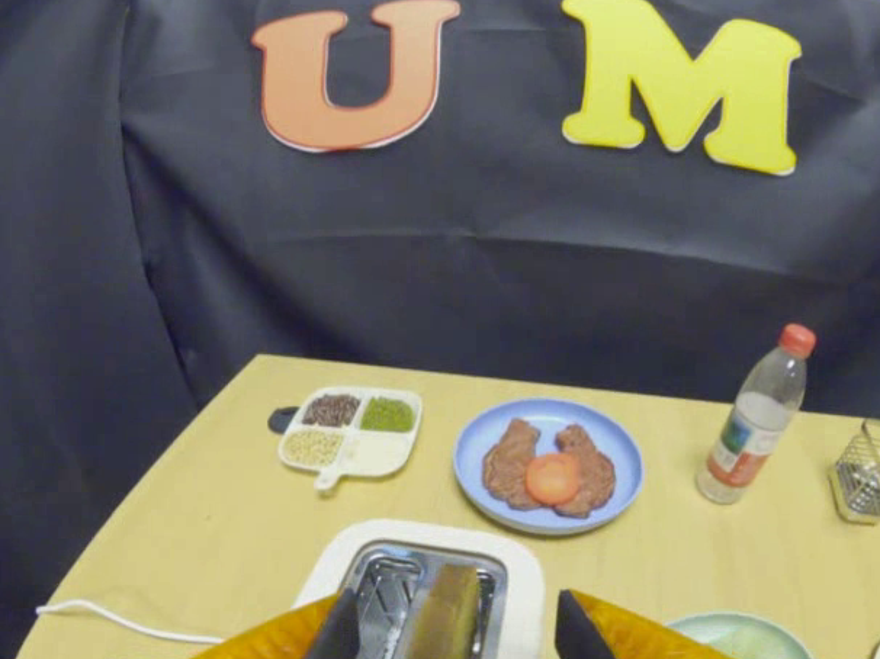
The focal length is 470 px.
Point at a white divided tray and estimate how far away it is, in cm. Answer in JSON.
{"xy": [352, 453], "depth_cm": 49.5}
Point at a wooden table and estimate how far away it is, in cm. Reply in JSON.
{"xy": [206, 533], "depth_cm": 39.7}
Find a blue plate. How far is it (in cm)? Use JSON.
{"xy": [606, 439], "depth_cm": 53.3}
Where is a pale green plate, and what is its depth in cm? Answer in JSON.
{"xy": [760, 635], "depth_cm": 28.3}
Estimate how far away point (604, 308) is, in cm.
67.6
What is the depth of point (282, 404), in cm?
59.4
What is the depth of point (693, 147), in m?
0.51
